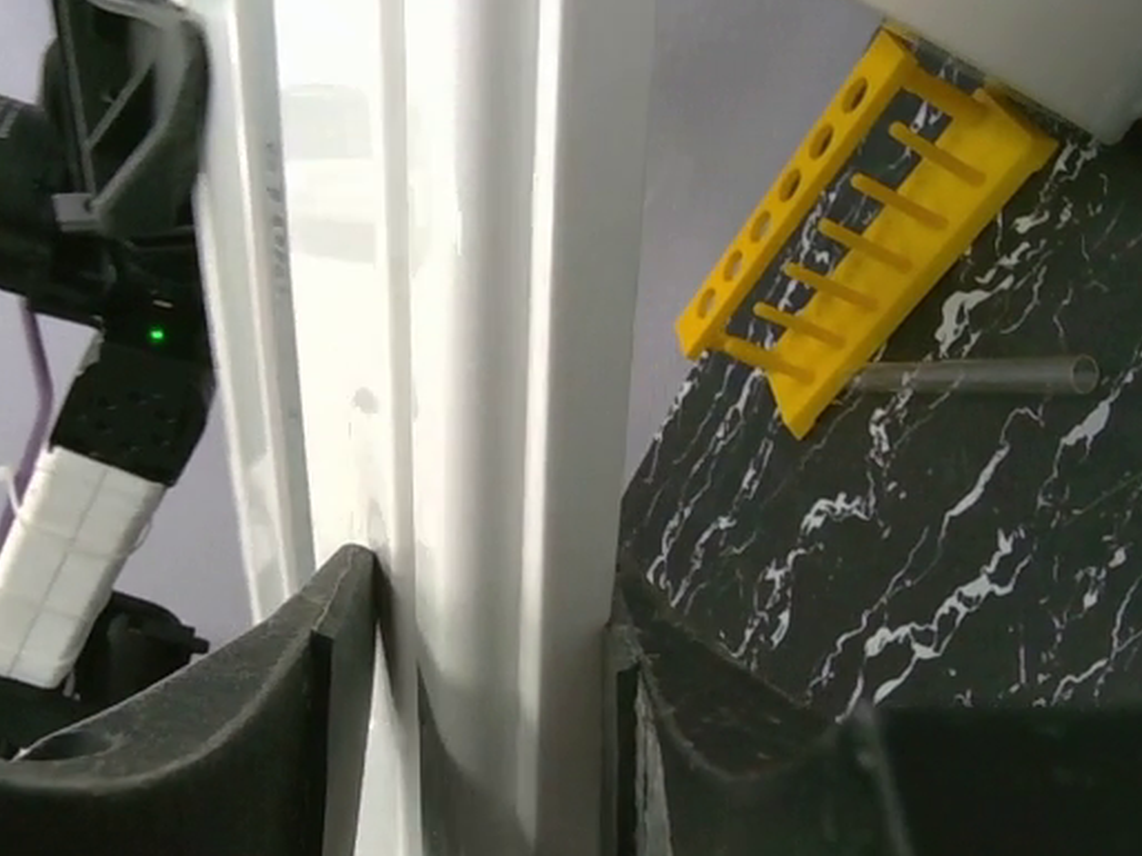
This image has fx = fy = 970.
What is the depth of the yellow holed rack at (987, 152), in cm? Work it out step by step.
Real size ≈ 20.7 cm
Edge pixels: (766, 372), (965, 93)
Apparent size = √((965 − 766)² + (372 − 93)²) = 343 px
Distance from the camera = focal length × real size / apparent size = 970 × 20.7 / 343 = 58.5 cm
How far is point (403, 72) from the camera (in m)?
0.110
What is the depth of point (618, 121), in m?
0.098
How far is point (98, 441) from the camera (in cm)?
41.2
